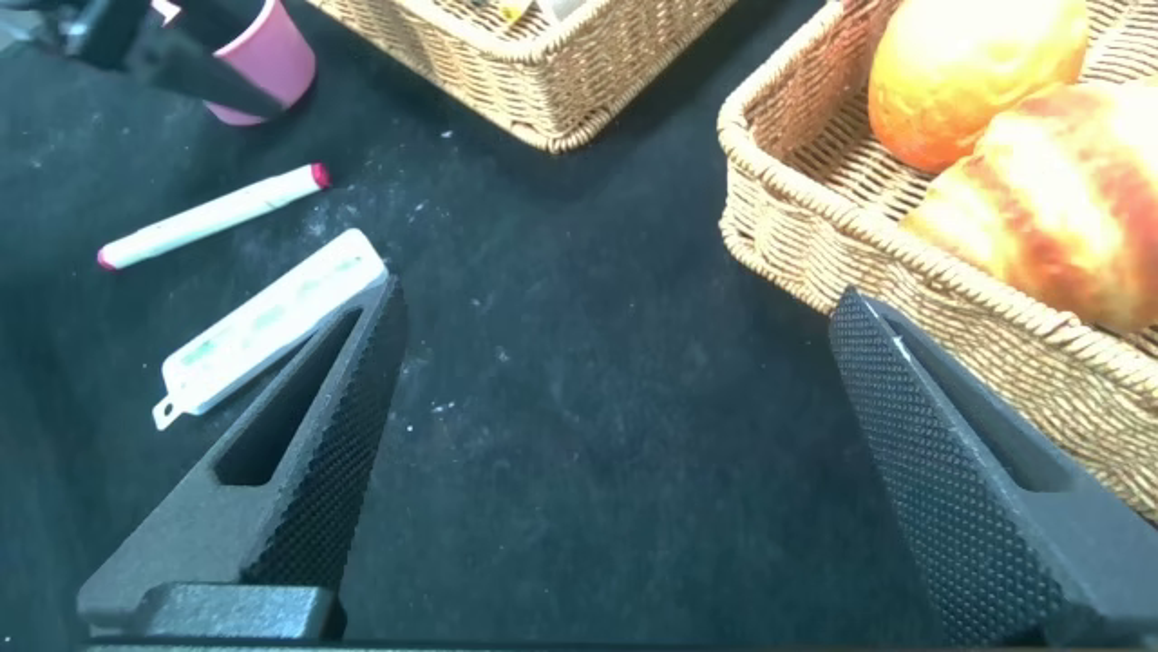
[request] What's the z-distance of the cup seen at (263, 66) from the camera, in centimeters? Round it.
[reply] Its depth is about 38 centimeters.
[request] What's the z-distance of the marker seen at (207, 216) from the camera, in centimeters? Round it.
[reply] Its depth is about 36 centimeters.
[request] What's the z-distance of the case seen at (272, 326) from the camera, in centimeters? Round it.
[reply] Its depth is about 31 centimeters.
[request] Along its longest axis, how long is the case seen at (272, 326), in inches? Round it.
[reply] Looks like 6 inches.
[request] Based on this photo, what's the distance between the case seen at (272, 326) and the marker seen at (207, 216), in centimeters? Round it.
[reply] Looks like 11 centimeters.
